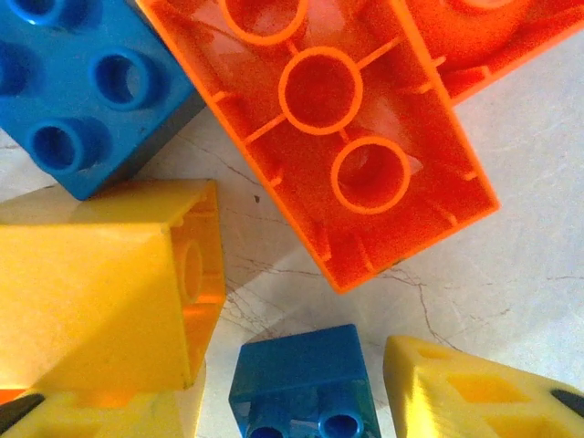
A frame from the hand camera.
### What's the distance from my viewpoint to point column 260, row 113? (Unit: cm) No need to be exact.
7 cm

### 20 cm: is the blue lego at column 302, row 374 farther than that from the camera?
no

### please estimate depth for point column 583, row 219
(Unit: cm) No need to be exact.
8 cm

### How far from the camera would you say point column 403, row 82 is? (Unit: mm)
63 mm

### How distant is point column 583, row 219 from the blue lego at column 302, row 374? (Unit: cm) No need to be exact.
7 cm

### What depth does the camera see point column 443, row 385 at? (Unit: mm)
65 mm

